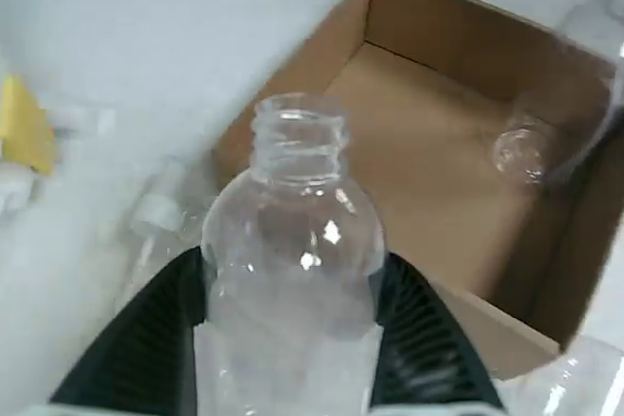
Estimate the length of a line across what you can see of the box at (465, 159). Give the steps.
True size ~ 16.2 cm
Edges: (301, 45), (605, 256)
Size in pixels = sqrt((605 - 301)**2 + (256 - 45)**2) = 370 px
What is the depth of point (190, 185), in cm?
27.0
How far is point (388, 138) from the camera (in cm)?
29.3
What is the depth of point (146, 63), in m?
0.333
